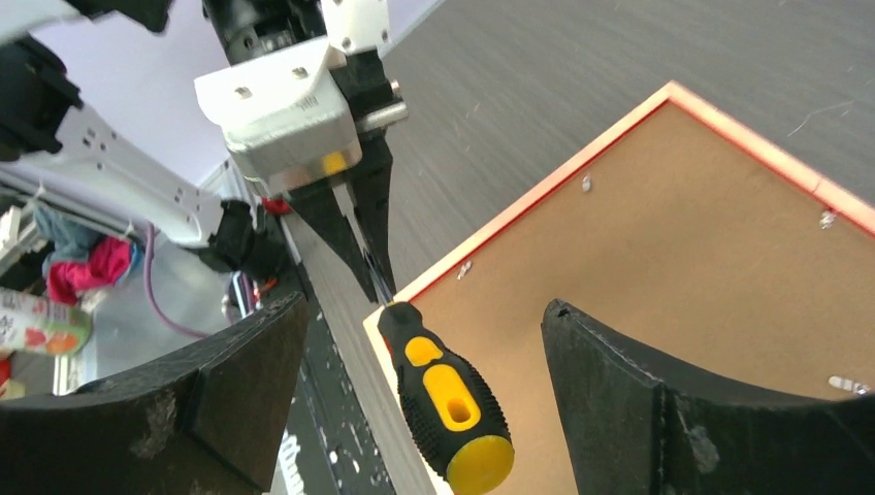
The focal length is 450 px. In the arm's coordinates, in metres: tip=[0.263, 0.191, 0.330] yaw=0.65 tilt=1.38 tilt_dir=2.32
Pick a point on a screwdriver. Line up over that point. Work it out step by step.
Screwdriver: pixel (454, 417)
Spot straight below the gripper: (577, 418)
Error right in the picture: about 0.010 m, after correcting for the viewing angle (in raw pixels, the point is left of the landing spot)
Error up in the picture: about -0.035 m
Picture right, in the arm's axes = (cos(yaw), sin(yaw)) = (cos(0.65), sin(0.65)) = (0.796, 0.605)
Picture up, in the arm's axes = (-sin(yaw), cos(yaw)) = (-0.605, 0.796)
Move = error right * picture right + error up * picture up = 0.010 * (0.796, 0.605) + (-0.035) * (-0.605, 0.796) = (0.029, -0.022) m
Goal = tip + move = (0.263, 0.191) + (0.029, -0.022) = (0.292, 0.169) m
Distance to move = sqrt(0.029^2 + (-0.022)^2) = 0.036 m
Lined up already (within 0.02 m)? 0.036 >= 0.02, so no
